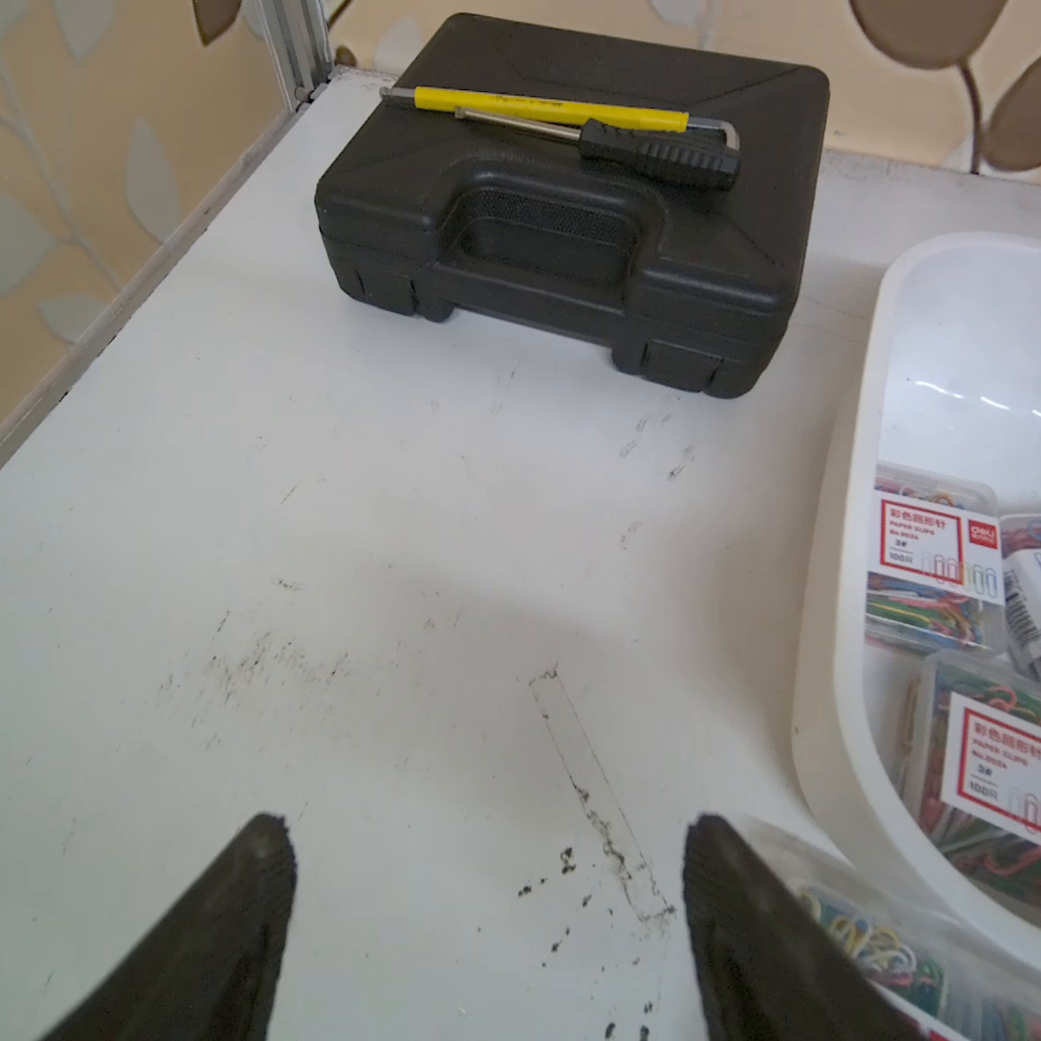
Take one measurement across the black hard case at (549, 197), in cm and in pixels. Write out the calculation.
Real size ≈ 22.5 cm
Edge pixels: (332, 163), (806, 238)
Size in pixels = sqrt((806 - 332)^2 + (238 - 163)^2) = 480 px
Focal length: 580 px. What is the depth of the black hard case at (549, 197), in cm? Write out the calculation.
Depth = focal length * real size / size in pixels = 580 * 22.5 / 480 = 27.2 cm
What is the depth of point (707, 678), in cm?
22.9
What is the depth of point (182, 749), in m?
0.224
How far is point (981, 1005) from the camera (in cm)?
17.8
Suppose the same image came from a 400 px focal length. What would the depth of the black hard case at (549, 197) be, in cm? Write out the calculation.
Depth = focal length * real size / size in pixels = 400 * 22.5 / 480 = 18.8 cm
